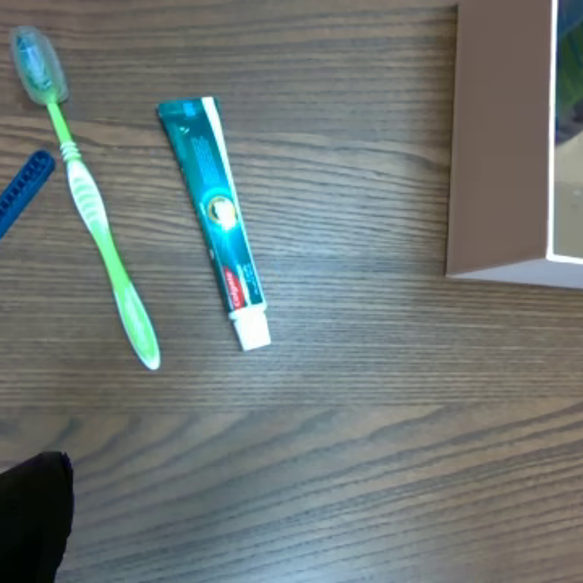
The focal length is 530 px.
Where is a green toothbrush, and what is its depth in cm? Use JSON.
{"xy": [38, 67], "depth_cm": 26.3}
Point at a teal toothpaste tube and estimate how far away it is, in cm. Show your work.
Position in the image: (190, 115)
Opposite edges: (185, 100), (269, 341)
Span in pixels = sqrt((269 - 185)^2 + (341 - 100)^2) = 255 px
Physical span: about 14.3 cm
Distance = focal length * physical span / span in pixels = 530 * 14.3 / 255 = 29.7 cm
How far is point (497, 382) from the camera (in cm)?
33.6
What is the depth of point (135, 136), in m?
0.293
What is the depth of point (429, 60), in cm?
33.8
